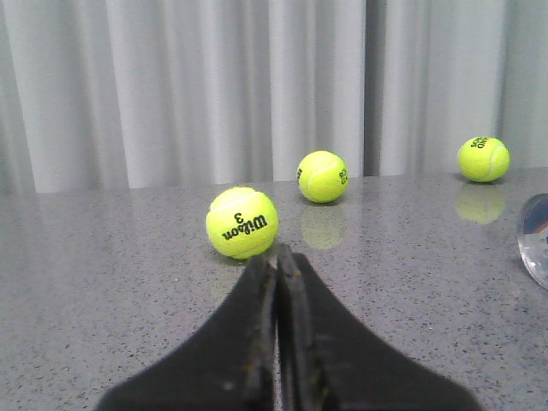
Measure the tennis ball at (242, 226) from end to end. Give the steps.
Physical size ≈ 6.7 cm
Opposite edges: (242, 187), (242, 259)
Size in pixels = 259 − 187 = 72 px
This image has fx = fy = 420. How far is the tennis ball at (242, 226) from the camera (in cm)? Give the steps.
Depth = focal length × physical size / size in pixels = 420 × 6.7 / 72 = 39.1 cm
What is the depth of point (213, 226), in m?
0.382
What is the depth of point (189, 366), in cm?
6.5
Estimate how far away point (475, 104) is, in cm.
66.9
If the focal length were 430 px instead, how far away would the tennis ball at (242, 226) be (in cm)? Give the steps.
Depth = focal length × physical size / size in pixels = 430 × 6.7 / 72 = 40.0 cm
